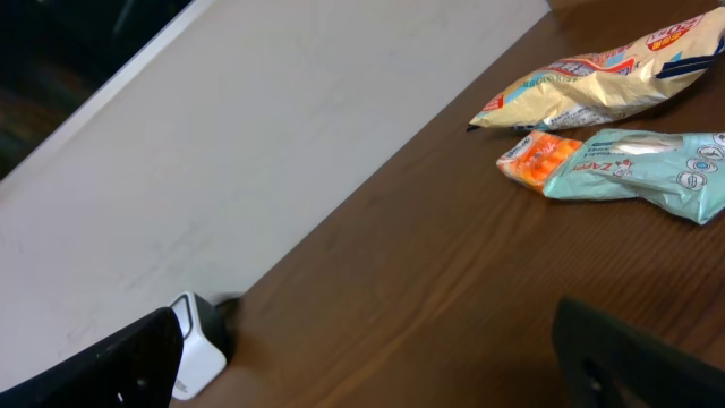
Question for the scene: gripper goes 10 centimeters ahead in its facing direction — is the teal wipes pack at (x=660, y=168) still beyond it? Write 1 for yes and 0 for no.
1
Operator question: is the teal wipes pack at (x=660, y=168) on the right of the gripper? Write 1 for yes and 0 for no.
1
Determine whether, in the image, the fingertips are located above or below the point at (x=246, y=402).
above
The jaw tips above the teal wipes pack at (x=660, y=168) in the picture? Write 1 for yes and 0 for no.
0
